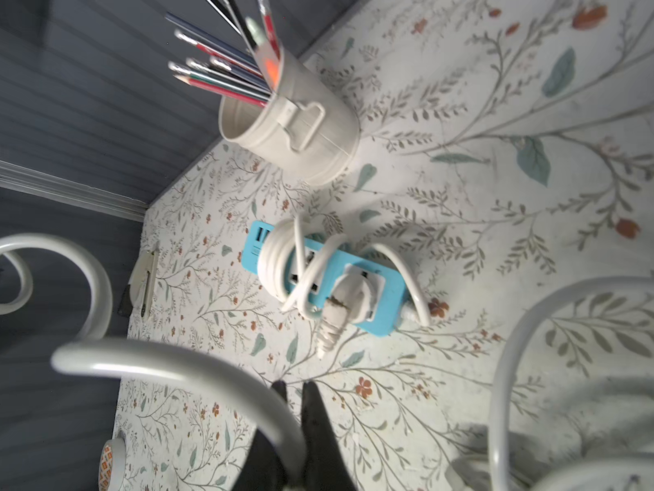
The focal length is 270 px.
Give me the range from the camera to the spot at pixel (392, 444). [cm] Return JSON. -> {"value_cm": 21.9}
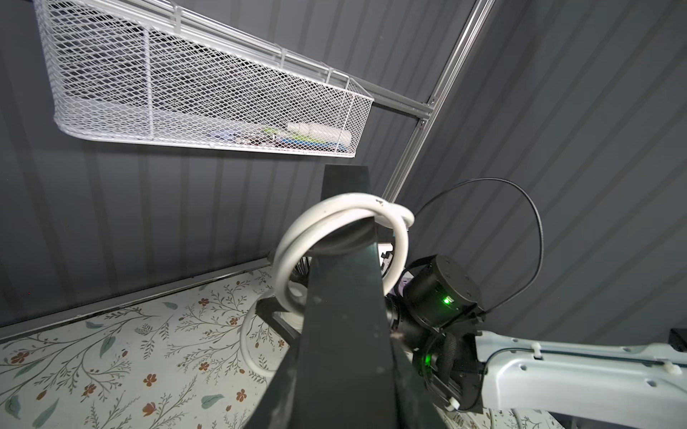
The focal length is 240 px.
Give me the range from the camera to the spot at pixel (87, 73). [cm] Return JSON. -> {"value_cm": 23.6}
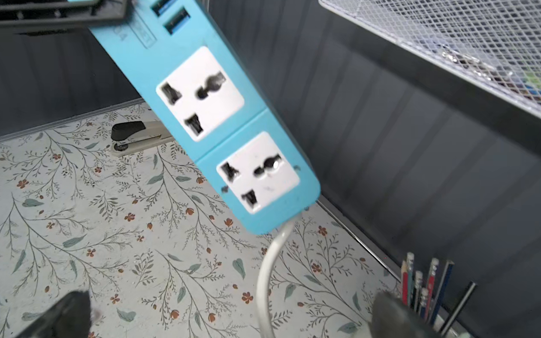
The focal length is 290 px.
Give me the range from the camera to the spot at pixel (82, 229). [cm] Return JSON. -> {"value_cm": 45.6}
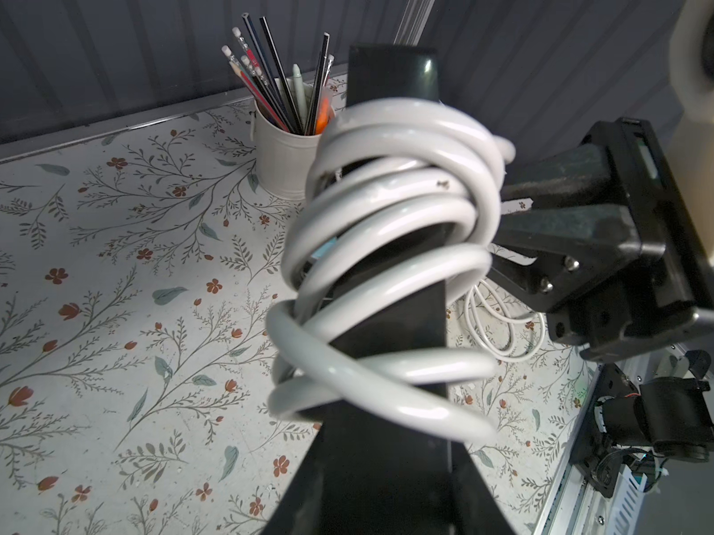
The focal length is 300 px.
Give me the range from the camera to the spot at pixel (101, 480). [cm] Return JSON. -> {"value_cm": 28.1}
